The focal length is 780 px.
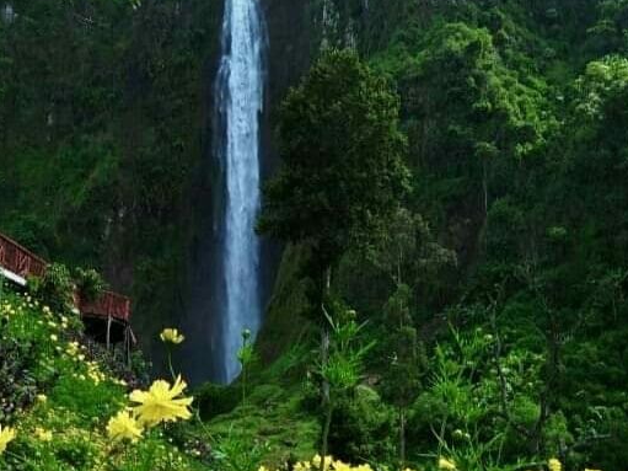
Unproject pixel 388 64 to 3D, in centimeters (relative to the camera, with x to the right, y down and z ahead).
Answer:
(331, -757, 3488)

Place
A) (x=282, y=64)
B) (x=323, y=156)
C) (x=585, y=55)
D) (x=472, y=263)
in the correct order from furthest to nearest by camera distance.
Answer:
(x=282, y=64) → (x=585, y=55) → (x=472, y=263) → (x=323, y=156)

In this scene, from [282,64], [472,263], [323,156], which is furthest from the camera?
[282,64]

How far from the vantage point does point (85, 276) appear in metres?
18.1

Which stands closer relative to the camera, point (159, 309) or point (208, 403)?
point (208, 403)

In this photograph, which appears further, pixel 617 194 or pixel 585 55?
pixel 585 55

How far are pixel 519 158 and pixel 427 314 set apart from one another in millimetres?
6784

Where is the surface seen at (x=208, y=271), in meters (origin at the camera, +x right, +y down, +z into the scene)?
(-5.28, 1.78, 38.97)

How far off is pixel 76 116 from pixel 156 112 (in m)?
5.82

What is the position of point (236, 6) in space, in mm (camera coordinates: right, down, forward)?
(-4576, -13502, 46093)

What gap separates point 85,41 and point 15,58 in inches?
192

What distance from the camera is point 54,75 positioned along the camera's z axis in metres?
50.8

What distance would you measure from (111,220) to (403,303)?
1086 inches

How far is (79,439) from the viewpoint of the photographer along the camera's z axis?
5.27 m

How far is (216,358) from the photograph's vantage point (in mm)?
34949

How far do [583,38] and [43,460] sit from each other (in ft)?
121

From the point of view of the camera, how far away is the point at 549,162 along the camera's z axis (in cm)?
2771

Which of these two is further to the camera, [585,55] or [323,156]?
[585,55]

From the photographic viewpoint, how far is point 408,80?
32.8m

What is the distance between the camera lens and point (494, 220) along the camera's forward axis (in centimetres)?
2706

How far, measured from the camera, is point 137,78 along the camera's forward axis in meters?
49.1

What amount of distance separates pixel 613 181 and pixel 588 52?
11.9 meters

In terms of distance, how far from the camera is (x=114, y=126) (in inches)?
1872
